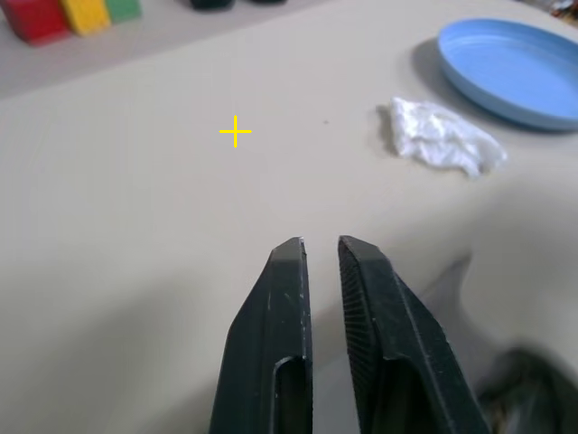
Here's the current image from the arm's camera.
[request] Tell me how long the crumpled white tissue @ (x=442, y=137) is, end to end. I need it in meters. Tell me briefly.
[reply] Estimated 0.100m.
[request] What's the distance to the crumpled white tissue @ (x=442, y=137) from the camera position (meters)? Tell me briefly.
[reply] About 0.290m from the camera.
